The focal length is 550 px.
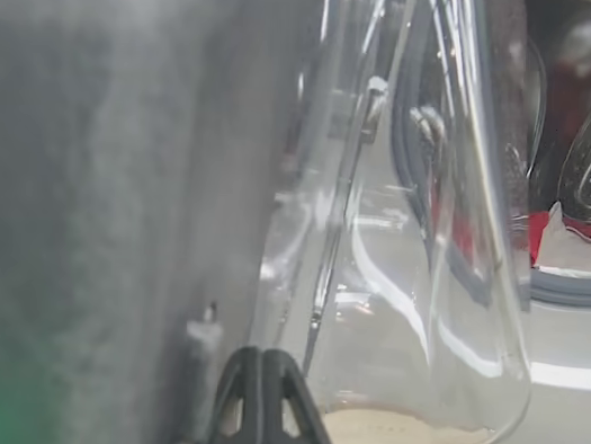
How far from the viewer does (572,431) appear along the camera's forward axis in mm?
496

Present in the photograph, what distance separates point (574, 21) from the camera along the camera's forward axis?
0.430 m

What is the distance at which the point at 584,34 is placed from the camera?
43.2 cm

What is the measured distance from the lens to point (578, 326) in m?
0.472

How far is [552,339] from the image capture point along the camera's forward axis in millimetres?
485

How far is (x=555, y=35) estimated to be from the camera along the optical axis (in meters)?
0.442

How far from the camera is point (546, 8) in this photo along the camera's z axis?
1.416ft

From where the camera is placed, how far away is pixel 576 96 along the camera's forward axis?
0.465 meters

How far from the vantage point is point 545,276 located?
1.548 ft
